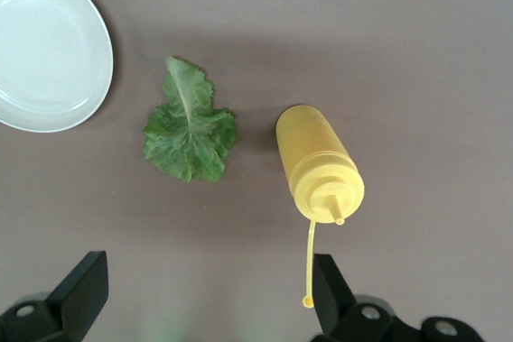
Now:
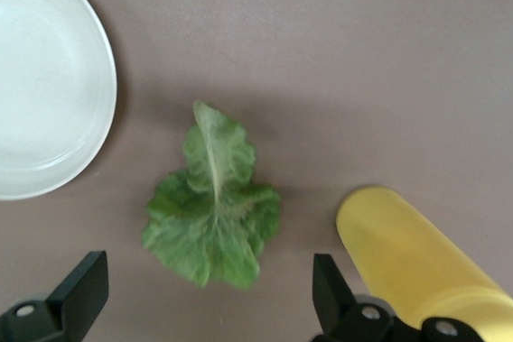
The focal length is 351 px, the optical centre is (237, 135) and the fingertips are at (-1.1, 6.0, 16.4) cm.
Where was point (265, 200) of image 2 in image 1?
[221, 120]
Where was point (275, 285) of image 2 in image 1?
[238, 179]
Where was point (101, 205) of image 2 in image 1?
[113, 132]
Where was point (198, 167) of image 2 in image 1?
[174, 100]
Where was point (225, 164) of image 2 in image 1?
[191, 97]
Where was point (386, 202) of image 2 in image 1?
[302, 114]
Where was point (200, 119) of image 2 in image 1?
[170, 67]
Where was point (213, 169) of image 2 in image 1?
[183, 101]
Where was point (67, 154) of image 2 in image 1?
[85, 99]
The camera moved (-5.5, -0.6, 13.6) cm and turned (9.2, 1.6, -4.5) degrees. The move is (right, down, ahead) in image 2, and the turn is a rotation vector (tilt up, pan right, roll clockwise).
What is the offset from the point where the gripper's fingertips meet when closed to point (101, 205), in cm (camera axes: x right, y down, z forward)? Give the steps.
Match in image 1: (113, 132)
Lens distortion: small
With the camera's turn undone = (113, 132) rotated by (-9.2, -1.6, 4.5) degrees = (99, 179)
Disparity in y = 179 - 205 = -26 px
Pixels from centre = 179 - 135 = 44 px
Depth = (focal length * move down - pixels from centre * move ahead) / disparity = (351 * (-0.6) - 44 * 13.6) / (-26) = (-210.6 - 598.4) / (-26) = -809 / (-26) = 31.1 cm
Right of the camera = (x - centre x) * depth / focal length = (101 - 237) * 31.1 / 351 = -12.1 cm
Down from the camera = (y - centre y) * depth / focal length = (205 - 135) * 31.1 / 351 = 6.2 cm
Offset = (right, down, depth) - fingertips = (-12.1, 6.2, 31.1) - (-1.1, 6.0, 16.4) = (-11.0, 0.2, 14.7) cm
Between the fingers? no
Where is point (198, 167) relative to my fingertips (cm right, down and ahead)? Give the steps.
Match in image 1: (174, 100)
Lens distortion: small
With the camera's turn undone = (174, 100) rotated by (-9.2, -1.6, 4.5) degrees = (165, 151)
Disparity in x = 165 - 198 = -33 px
Pixels from centre = 165 - 237 = -72 px
Depth = (focal length * move right - pixels from centre * move ahead) / disparity = (351 * (-5.5) - (-72) * 13.6) / (-33) = (-1930.5 - (-979.2)) / (-33) = -951.3 / (-33) = 28.8 cm
Right of the camera = (x - centre x) * depth / focal length = (198 - 237) * 28.8 / 351 = -3.2 cm
Down from the camera = (y - centre y) * depth / focal length = (167 - 135) * 28.8 / 351 = 2.6 cm
Offset = (right, down, depth) - fingertips = (-3.2, 2.6, 28.8) - (-1.1, 6.0, 16.4) = (-2.1, -3.4, 12.4) cm
Between the fingers? no
